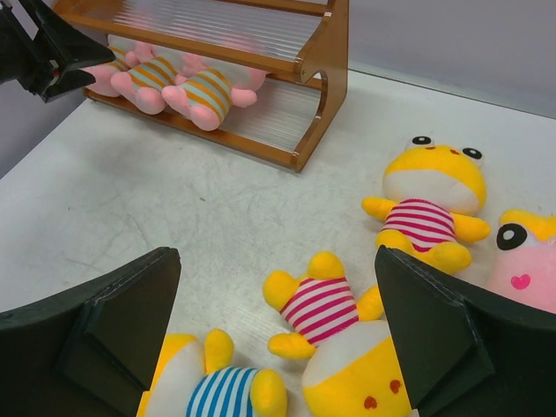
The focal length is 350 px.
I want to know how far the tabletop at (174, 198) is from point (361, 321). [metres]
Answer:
They're about 0.343 m apart.
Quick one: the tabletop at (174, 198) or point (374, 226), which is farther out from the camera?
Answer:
The tabletop at (174, 198) is the more distant one.
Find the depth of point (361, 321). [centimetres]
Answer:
About 35.7 cm.
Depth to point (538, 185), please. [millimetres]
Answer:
Approximately 465 mm.
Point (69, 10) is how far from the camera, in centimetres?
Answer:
Close to 59.7 cm.
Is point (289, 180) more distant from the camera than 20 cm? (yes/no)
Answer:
yes
